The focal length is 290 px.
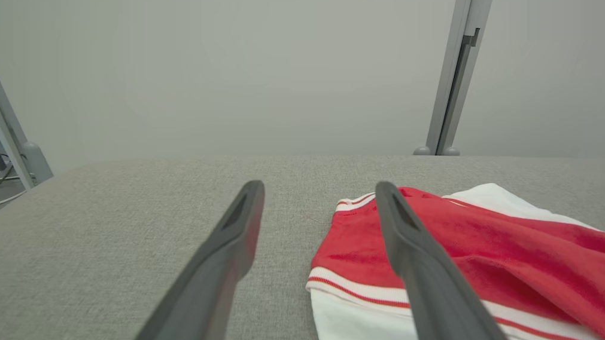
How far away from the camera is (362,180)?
333 millimetres

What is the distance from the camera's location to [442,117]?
2.101 ft

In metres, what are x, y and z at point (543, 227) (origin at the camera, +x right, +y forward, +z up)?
(0.170, 0.191, -0.041)

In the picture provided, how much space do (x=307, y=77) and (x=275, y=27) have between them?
113 millimetres

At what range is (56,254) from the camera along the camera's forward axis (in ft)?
0.825

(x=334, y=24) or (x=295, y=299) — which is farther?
(x=334, y=24)

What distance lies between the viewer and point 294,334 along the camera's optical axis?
177 mm

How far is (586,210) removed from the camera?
258mm

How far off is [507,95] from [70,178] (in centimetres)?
78.6

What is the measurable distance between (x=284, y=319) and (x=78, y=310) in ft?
0.460

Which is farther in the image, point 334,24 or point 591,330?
point 334,24

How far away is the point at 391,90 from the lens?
2.012 feet

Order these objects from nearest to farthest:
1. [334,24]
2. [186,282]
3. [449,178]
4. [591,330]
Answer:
[186,282] → [591,330] → [449,178] → [334,24]

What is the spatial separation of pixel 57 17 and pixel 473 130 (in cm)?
90.5

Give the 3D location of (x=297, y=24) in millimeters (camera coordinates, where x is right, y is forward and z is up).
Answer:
(-9, 567, 281)

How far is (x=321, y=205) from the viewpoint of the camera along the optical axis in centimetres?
28.7

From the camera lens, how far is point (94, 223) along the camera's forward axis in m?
0.286

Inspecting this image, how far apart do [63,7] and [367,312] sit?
0.764 metres

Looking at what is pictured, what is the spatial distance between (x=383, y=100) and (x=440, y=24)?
18.0 centimetres

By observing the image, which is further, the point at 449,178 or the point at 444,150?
the point at 444,150

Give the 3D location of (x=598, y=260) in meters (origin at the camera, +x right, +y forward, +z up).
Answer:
(0.173, 0.152, -0.053)

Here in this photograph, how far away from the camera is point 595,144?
2.073 ft

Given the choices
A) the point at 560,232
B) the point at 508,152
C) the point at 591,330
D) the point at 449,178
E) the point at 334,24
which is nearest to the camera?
the point at 591,330
